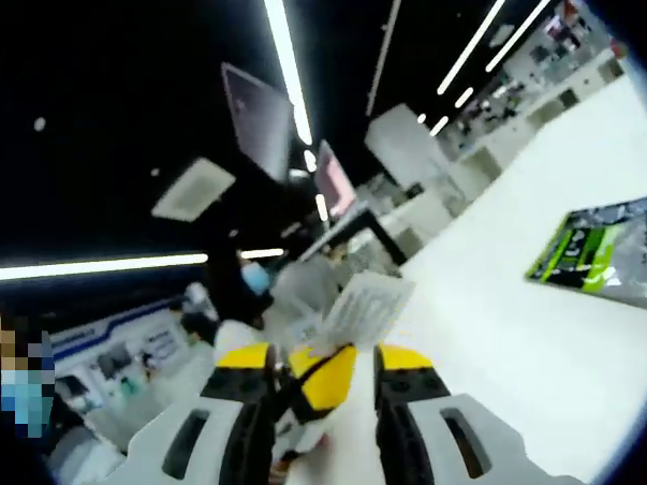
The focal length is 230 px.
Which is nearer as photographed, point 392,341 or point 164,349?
point 392,341

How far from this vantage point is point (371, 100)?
364.4 cm

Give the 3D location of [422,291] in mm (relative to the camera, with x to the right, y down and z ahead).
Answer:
(149, 73, 317)

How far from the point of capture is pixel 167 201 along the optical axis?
2.27 meters

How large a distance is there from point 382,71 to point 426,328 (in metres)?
4.07

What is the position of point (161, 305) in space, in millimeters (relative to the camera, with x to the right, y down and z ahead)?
(-3943, 1497, 4372)

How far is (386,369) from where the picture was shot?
0.08m

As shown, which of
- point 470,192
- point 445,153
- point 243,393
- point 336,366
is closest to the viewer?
point 243,393

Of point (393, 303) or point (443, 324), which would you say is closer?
point (393, 303)

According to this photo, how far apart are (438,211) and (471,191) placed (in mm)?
1584

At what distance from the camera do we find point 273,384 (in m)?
0.08

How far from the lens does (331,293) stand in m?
1.60

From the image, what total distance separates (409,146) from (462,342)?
4664 millimetres

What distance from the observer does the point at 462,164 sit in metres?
2.77

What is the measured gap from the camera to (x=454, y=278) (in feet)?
0.89

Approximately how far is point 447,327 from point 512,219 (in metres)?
0.22

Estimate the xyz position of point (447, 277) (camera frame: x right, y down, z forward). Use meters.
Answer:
(0.178, 0.049, 0.290)

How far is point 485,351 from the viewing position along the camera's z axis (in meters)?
0.13

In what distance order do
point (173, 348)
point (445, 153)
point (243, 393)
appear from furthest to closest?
point (173, 348) > point (445, 153) > point (243, 393)

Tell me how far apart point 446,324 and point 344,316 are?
0.14m

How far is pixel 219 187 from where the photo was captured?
2.84 m

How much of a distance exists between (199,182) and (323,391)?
2.91 metres
